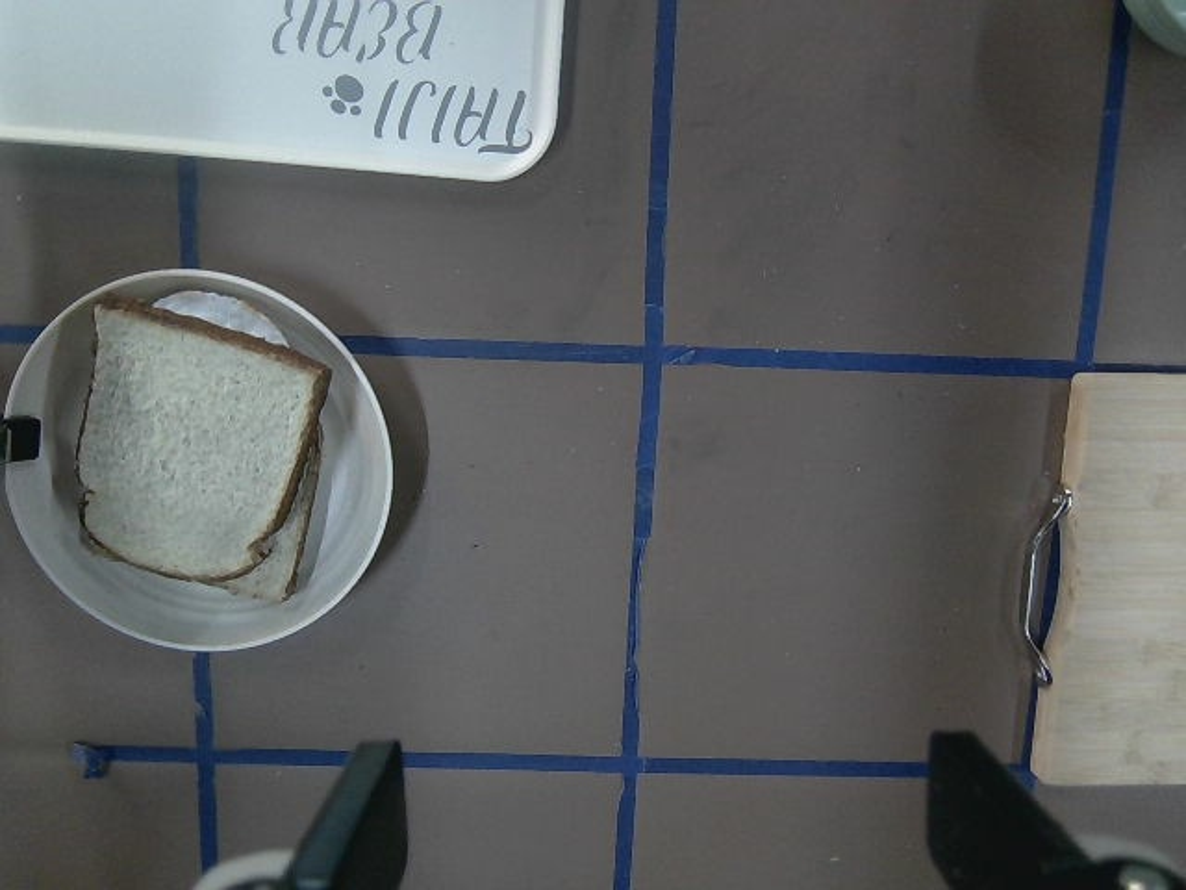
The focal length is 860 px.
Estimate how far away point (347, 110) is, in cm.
44.1
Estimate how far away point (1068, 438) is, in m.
0.474
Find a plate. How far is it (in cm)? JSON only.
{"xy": [171, 612], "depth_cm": 47.0}
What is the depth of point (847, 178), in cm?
45.4
